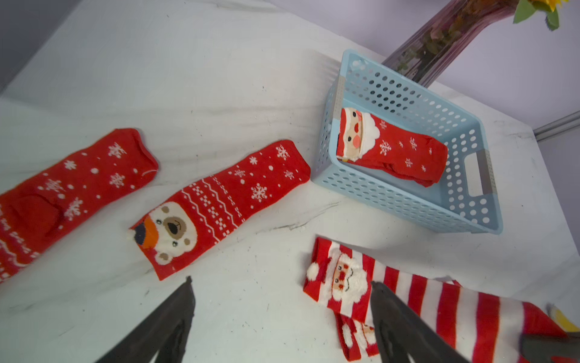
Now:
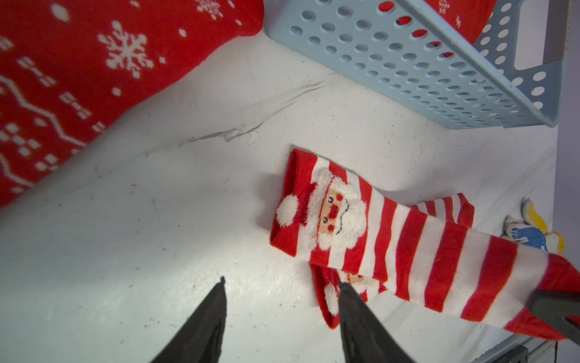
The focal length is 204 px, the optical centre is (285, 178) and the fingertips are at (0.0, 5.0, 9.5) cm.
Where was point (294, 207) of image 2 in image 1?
[316, 270]
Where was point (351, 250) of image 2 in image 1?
[357, 303]
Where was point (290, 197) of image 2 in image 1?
[314, 264]
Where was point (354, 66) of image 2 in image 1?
[356, 195]
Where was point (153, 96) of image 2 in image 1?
[264, 208]
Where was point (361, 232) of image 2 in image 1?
[364, 291]
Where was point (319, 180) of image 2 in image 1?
[332, 255]
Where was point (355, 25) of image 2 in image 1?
[351, 182]
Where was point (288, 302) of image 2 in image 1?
[320, 338]
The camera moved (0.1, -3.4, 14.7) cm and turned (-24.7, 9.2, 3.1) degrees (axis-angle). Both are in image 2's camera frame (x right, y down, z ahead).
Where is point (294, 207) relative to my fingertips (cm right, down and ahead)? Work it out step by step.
Match in image 1: (316, 270)
Lens distortion: small, but non-square pixels can throw off triangulation
Estimated depth: about 14.9 cm
Right of the camera = (x - centre x) * depth / focal length = (294 - 285) * 14.9 / 204 = 0.7 cm
Down from the camera = (y - centre y) * depth / focal length = (207 - 178) * 14.9 / 204 = 2.1 cm
Offset = (right, down, depth) - fingertips = (0.7, 2.1, 14.9) - (0.0, 5.0, 9.5) = (0.7, -2.9, 5.4) cm
Between the fingers? no
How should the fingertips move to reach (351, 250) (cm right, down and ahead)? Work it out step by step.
Match in image 1: (357, 303)
Lens distortion: small, but non-square pixels can throw off triangulation
Estimated depth: about 16.9 cm
Right of the camera: about 5.5 cm
Down from the camera: about 5.6 cm
Offset = (right, down, depth) - fingertips = (5.5, 5.6, 16.9) - (0.0, 5.0, 9.5) = (5.5, 0.6, 7.4) cm
Between the fingers? no
